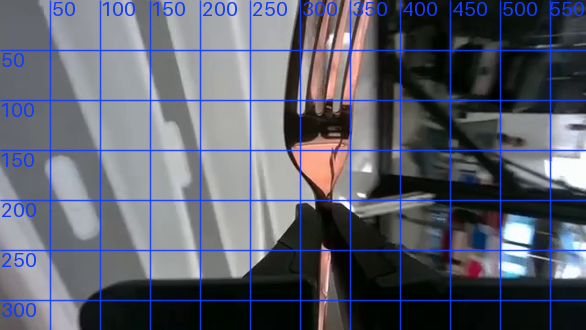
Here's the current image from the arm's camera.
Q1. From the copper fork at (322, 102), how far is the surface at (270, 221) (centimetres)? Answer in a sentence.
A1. The surface at (270, 221) lies at a distance from the copper fork at (322, 102) of about 20 centimetres.

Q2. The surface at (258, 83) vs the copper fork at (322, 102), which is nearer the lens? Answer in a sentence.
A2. Of the surface at (258, 83) and the copper fork at (322, 102), nearest the camera position is the copper fork at (322, 102).

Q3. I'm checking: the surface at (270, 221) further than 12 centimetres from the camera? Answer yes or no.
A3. Yes.

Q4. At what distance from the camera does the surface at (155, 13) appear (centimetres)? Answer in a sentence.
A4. Relative to the camera, the surface at (155, 13) sits at a depth of 17 centimetres.

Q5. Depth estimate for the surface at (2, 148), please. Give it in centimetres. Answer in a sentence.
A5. In this image, the depth of the surface at (2, 148) is roughly 12 centimetres.

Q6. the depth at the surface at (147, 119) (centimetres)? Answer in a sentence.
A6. The estimated depth of the surface at (147, 119) from the camera is 17 centimetres.

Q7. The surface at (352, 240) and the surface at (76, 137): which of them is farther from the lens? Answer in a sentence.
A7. Comparing how far the surface at (352, 240) and the surface at (76, 137) are from the camera, the farther is the surface at (76, 137).

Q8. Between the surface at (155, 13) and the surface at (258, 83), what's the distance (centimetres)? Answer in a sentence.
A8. The direct distance between the surface at (155, 13) and the surface at (258, 83) works out to 10 centimetres.

